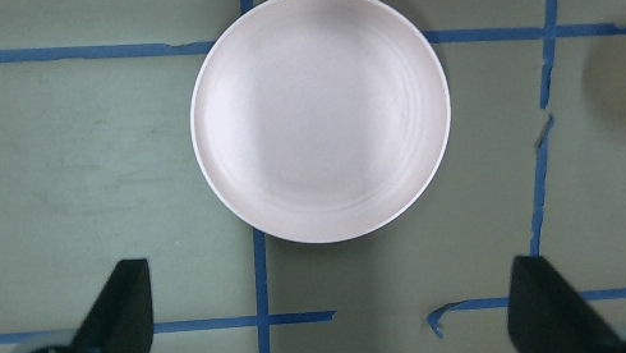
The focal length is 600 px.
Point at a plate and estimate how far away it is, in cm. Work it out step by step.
Position in the image: (320, 104)
Endpoints: (229, 207), (411, 25)
Apparent span = √((411 − 229)² + (207 − 25)²) = 257 px
Actual span ≈ 19.4 cm
Depth = focal length × actual span / apparent span = 600 × 19.4 / 257 = 45.3 cm
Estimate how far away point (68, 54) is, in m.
0.451
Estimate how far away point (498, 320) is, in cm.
53.5
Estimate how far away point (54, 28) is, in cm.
44.5
